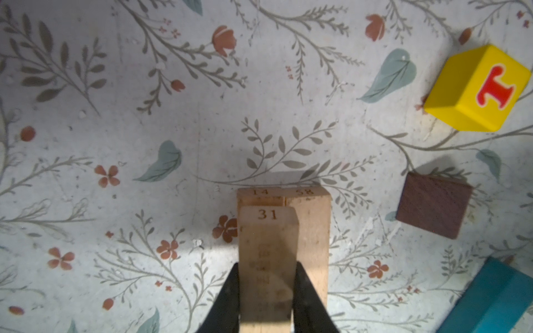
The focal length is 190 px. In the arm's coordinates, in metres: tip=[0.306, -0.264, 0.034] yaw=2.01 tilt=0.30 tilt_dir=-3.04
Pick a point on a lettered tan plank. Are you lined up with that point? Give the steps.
Lettered tan plank: pixel (267, 223)
Going straight down, the gripper lands at: (265, 275)
Error right in the image ≈ 0.000 m
Error up in the image ≈ 0.033 m
Image right, in the arm's axes = (cos(yaw), sin(yaw)) = (cos(2.01), sin(2.01)) = (-0.425, 0.905)
Image up, in the arm's axes = (-sin(yaw), cos(yaw)) = (-0.905, -0.425)
Move = error right × image right + error up × image up = 0.000 × (-0.425, 0.905) + 0.033 × (-0.905, -0.425) = (-0.030, -0.014) m
New position = tip + move = (0.306, -0.264) + (-0.030, -0.014) = (0.276, -0.278) m
Length of the move = √((-0.030)² + (-0.014)²) = 0.033 m
Lined up (within 0.02 m)? 0.033 ≥ 0.02, so no
